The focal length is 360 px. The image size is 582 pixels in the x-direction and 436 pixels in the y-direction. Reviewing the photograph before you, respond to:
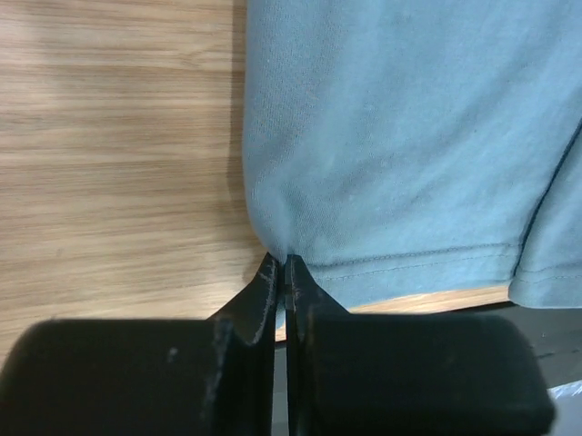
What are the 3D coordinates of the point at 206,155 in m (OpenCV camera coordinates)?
(-0.029, -0.022, 0.121)

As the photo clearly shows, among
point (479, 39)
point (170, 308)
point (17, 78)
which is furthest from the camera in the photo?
point (170, 308)

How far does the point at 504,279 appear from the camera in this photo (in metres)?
0.19

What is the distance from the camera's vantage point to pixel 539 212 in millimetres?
173

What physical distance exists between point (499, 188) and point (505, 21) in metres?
0.07

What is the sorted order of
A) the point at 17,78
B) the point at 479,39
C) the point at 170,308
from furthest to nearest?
the point at 170,308
the point at 479,39
the point at 17,78

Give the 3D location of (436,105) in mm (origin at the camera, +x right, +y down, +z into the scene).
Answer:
(54, -42, 132)

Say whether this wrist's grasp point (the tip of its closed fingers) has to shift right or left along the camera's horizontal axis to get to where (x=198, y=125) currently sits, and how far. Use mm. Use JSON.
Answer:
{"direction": "left", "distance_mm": 27}

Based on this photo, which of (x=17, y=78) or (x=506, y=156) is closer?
(x=17, y=78)

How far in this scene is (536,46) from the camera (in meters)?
0.13

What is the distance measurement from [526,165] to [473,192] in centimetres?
2.7

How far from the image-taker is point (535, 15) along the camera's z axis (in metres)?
0.12

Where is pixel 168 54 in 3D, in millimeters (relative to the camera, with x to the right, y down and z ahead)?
(-36, -48, 103)

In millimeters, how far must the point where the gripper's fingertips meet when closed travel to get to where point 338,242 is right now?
25

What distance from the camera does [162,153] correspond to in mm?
117

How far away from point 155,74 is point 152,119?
0.01 meters

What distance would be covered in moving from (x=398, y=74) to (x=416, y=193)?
5.0 centimetres

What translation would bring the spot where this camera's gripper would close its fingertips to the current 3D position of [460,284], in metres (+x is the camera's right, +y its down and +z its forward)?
(0.091, 0.015, 0.034)

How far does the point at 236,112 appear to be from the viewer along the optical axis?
0.12 meters

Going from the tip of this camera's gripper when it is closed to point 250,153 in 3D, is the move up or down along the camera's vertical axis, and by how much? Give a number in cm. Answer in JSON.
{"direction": "up", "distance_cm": 4.1}

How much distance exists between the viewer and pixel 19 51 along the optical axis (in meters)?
0.09

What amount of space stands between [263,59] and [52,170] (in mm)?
74

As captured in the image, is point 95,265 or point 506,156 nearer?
point 95,265

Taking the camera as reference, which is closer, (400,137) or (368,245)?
(400,137)

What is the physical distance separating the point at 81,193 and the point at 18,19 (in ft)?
0.16

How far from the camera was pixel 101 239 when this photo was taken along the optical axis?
12.6cm

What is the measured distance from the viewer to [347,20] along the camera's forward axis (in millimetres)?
108
